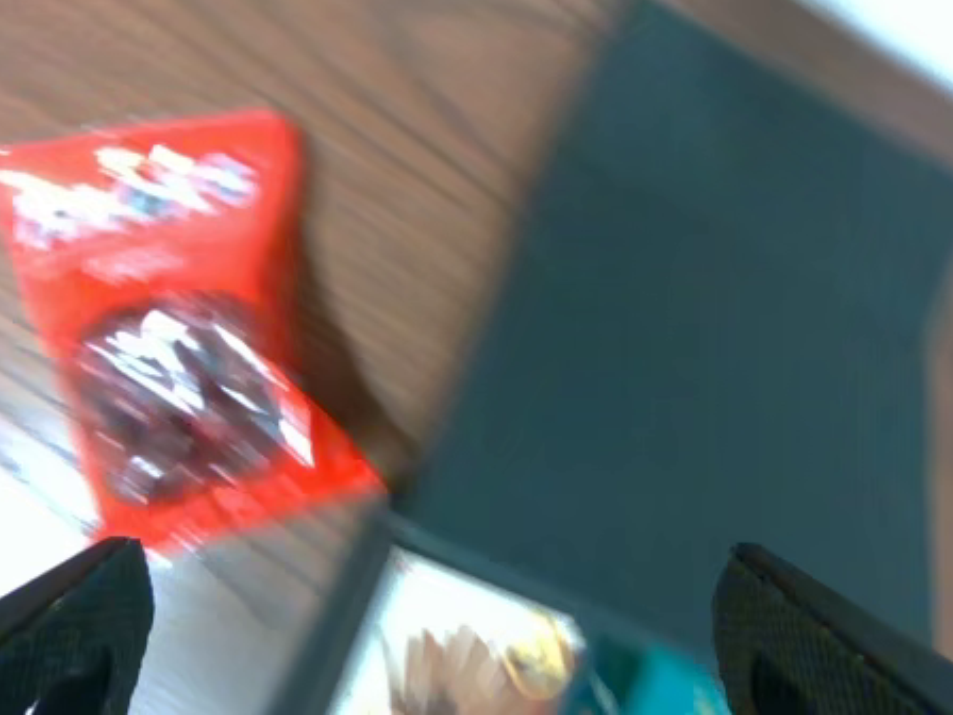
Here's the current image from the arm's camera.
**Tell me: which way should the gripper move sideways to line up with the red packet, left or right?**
Left

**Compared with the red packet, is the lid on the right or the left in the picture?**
Right

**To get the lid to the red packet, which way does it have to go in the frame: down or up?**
Up

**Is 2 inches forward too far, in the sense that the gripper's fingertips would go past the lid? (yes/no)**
No

